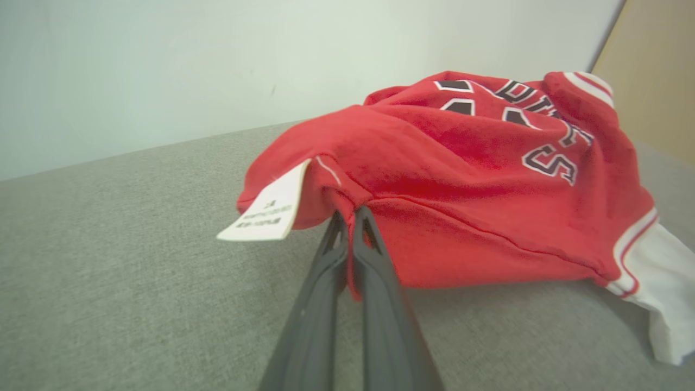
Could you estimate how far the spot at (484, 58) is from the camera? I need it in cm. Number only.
68.6
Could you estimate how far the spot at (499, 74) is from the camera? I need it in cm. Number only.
73.9
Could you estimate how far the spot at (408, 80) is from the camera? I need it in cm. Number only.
61.0
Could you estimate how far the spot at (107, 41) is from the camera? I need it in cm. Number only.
33.2
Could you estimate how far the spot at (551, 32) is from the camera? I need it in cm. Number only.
75.9
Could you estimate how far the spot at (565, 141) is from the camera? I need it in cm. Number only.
20.8
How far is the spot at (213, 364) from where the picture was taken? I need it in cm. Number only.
12.1
